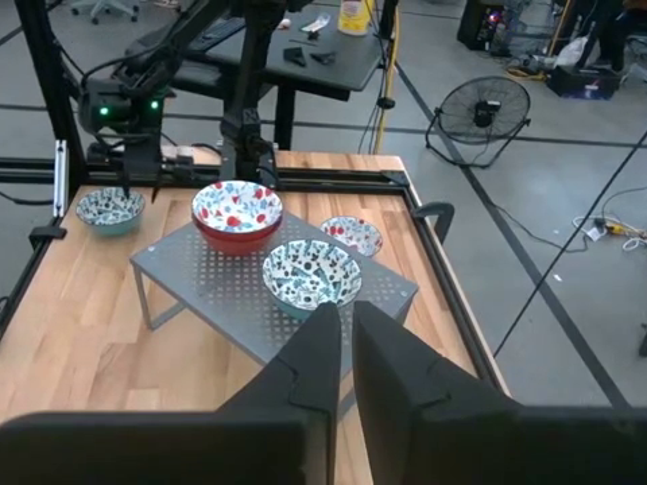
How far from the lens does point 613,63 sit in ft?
14.516

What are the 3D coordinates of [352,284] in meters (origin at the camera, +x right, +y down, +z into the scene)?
(0.034, 0.051, 0.529)

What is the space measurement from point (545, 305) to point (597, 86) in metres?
3.165

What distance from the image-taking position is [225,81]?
4.160 ft

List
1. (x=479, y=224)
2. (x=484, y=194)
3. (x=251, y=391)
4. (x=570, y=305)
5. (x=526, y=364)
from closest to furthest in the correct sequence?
(x=251, y=391)
(x=526, y=364)
(x=570, y=305)
(x=479, y=224)
(x=484, y=194)

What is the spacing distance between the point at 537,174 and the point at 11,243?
10.049ft

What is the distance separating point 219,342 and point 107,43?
4063 mm

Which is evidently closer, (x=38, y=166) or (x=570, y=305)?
(x=38, y=166)

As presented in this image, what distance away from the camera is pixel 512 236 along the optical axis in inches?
94.95

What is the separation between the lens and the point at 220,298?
54.0cm

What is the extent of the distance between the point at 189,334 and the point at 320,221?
0.378m

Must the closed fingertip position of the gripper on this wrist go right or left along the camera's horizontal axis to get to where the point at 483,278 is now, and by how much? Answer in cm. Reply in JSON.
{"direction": "right", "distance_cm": 76.0}

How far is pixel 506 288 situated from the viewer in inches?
82.16

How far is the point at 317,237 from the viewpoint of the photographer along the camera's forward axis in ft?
2.166

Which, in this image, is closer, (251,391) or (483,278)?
(251,391)

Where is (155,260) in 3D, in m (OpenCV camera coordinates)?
(-0.224, 0.024, 0.574)

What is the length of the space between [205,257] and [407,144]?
8.839 ft

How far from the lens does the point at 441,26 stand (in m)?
5.461

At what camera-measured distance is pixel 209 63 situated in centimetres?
131.4

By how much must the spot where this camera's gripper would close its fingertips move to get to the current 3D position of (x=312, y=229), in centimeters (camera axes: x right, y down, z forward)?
(-2.5, -3.9, 56.4)

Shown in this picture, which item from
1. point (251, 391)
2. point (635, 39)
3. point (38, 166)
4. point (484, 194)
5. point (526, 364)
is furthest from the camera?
point (635, 39)

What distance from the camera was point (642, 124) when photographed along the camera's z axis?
12.571 feet

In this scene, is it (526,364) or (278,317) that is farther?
(526,364)

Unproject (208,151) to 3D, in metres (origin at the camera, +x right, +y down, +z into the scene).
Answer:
(-0.291, -0.229, 1.092)

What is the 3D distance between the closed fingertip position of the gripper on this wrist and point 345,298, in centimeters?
40.2

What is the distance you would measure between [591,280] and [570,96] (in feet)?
8.898

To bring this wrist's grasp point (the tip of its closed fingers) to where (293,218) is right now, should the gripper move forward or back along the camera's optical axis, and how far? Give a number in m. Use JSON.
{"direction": "forward", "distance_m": 0.579}
